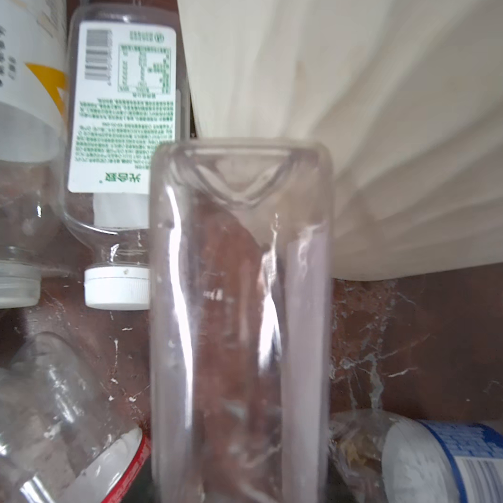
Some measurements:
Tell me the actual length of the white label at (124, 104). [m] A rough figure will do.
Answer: 0.09 metres.
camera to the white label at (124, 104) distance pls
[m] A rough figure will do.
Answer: 0.17 metres.
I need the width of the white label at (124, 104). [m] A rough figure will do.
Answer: 0.05 metres.
